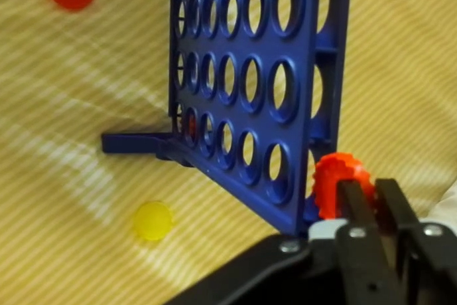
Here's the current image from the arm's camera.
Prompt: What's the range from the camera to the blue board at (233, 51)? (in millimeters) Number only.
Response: 243

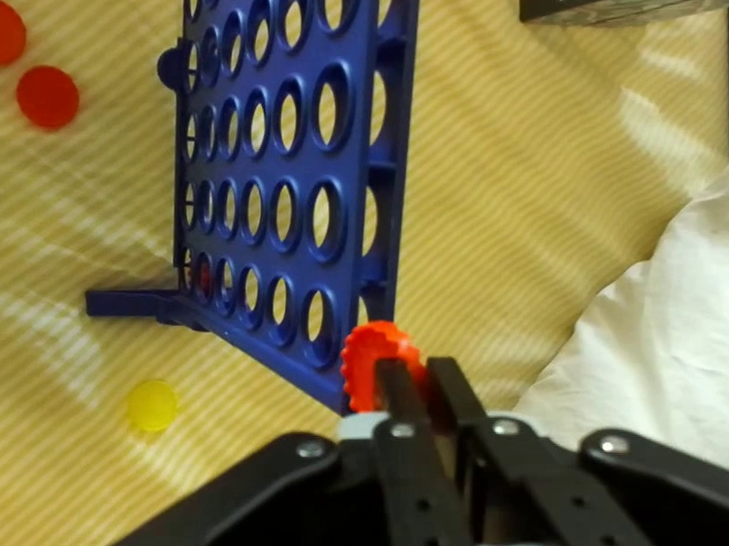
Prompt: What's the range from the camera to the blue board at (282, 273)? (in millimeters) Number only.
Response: 239

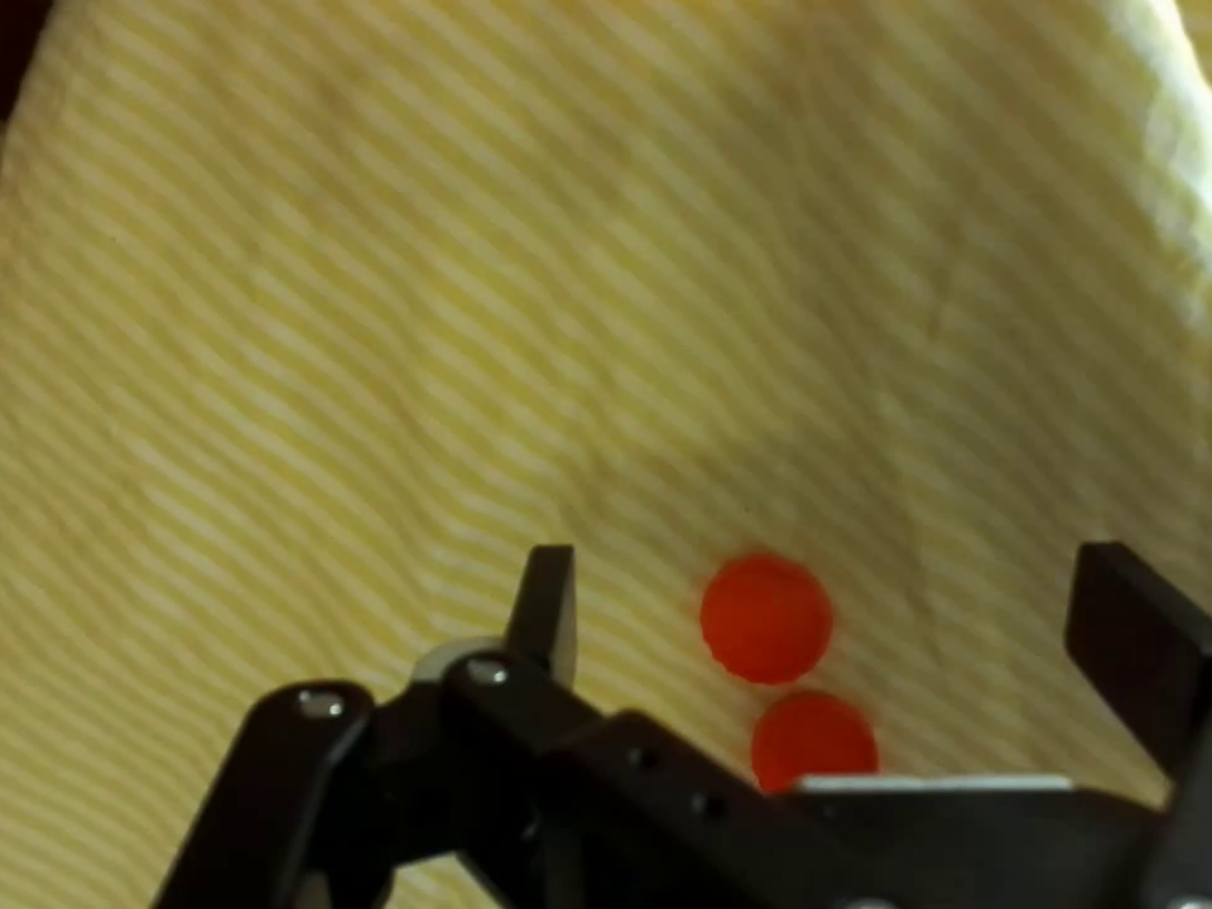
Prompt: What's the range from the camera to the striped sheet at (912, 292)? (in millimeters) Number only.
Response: 192

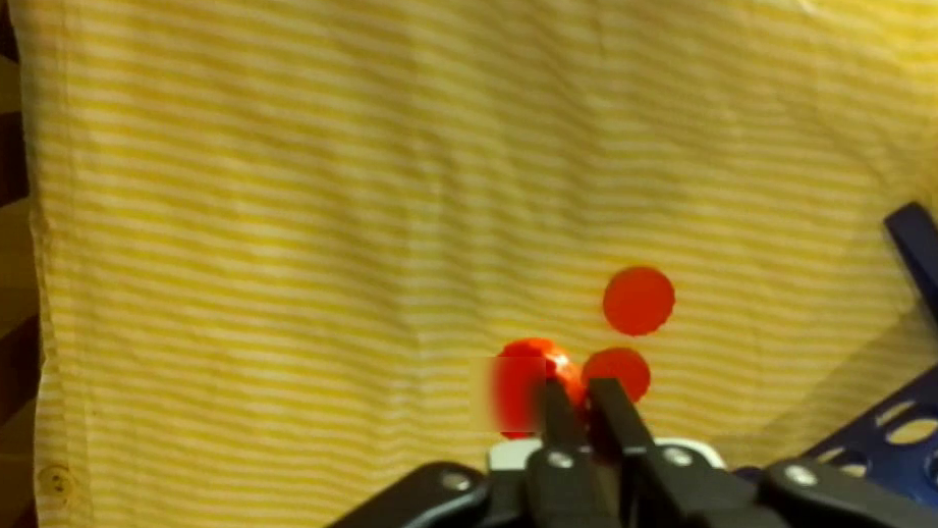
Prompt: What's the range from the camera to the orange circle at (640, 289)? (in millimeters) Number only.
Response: 333

